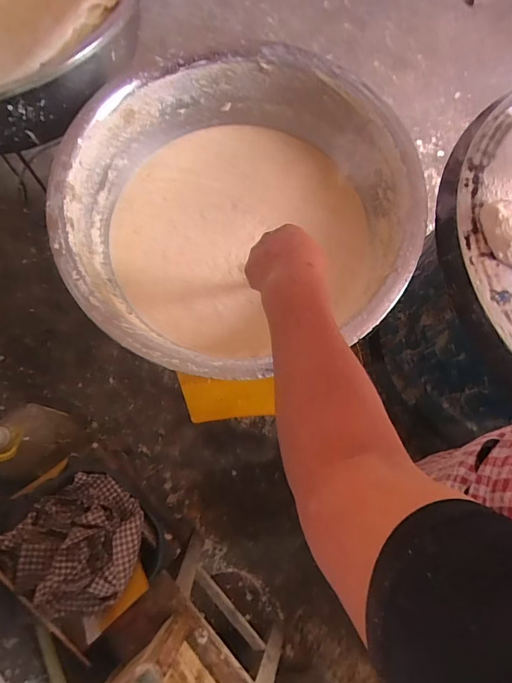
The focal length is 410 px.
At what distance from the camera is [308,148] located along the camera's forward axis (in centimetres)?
76.5

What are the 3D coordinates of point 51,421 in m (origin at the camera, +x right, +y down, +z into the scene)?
(-0.485, 0.188, 0.962)

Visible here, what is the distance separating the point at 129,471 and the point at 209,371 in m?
0.619

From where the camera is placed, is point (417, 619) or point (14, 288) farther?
point (14, 288)

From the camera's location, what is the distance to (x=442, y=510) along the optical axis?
17.7cm

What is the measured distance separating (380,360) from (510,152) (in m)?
0.621

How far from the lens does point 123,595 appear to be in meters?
0.713

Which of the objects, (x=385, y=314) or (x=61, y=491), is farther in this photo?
(x=61, y=491)

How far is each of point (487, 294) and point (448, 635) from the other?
0.506 metres

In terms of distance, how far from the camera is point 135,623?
735mm

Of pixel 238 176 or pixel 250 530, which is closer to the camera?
pixel 238 176

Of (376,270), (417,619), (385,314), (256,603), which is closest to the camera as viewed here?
(417,619)

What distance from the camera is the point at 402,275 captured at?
57.9 centimetres

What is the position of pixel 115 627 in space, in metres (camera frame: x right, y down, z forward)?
(-0.252, 0.509, 0.732)

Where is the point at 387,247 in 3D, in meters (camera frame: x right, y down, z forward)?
(0.207, -0.149, 0.640)

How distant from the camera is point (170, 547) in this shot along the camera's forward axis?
834 mm

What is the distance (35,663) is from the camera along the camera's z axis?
2.114ft

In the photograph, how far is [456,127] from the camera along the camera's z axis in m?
1.479

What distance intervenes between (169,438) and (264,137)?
810 mm

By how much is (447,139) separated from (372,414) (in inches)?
61.13

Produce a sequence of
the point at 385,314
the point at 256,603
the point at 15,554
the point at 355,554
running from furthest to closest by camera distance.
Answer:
the point at 256,603 → the point at 15,554 → the point at 385,314 → the point at 355,554

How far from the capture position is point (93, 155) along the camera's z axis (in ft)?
2.175

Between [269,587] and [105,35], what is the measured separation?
1.269 metres
